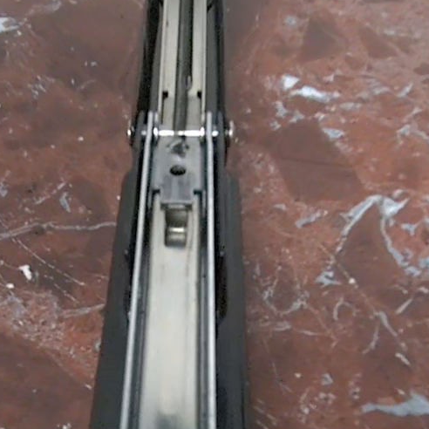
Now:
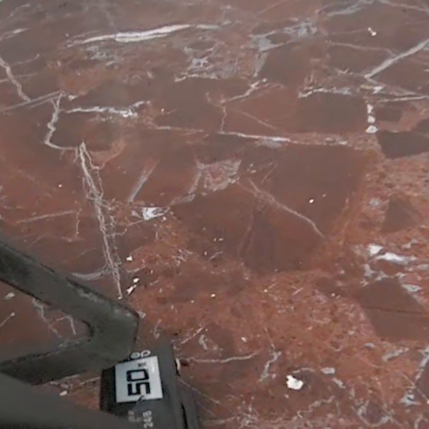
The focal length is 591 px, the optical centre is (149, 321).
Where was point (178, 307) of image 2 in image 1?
[33, 154]
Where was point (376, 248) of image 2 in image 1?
[291, 81]
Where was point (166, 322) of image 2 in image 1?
[16, 174]
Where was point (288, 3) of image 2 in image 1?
out of view
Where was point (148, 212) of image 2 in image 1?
out of view
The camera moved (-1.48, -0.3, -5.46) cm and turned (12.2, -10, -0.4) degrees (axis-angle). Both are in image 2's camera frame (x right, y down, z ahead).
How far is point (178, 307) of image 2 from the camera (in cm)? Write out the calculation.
In image 1: (33, 154)
Lens distortion: small, but non-square pixels can throw off triangulation
Depth by eye ~ 24.5 cm
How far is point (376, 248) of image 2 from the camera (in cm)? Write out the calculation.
In image 1: (291, 81)
Lens distortion: small, but non-square pixels can throw off triangulation
Depth by eye ~ 24.3 cm
